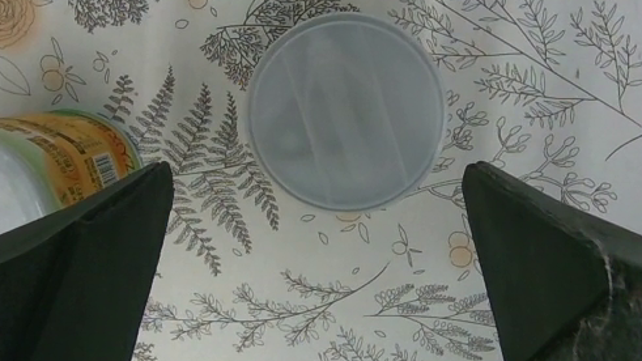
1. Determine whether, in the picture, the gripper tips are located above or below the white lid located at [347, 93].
Below
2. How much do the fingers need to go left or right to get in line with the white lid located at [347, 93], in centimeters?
Right by 0.9 centimetres
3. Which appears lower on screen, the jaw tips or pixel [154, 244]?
Pixel [154, 244]
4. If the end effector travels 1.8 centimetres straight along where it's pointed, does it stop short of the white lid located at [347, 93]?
Yes
